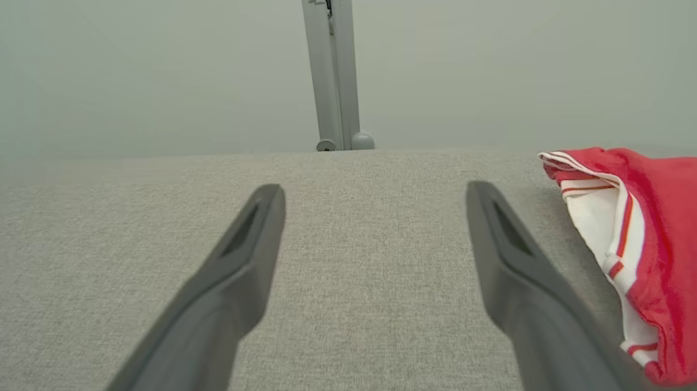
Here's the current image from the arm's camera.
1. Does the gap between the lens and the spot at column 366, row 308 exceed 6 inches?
Yep.
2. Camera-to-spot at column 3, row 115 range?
The spot at column 3, row 115 sits about 31.9 inches away.
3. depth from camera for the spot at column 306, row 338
I'd say 10.3 inches.
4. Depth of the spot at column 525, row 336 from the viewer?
Depth: 3.0 inches.
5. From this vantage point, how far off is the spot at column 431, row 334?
It's roughly 10.2 inches from the lens.
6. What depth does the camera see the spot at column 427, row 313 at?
Close to 10.6 inches.
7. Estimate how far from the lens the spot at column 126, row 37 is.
I'd say 28.3 inches.
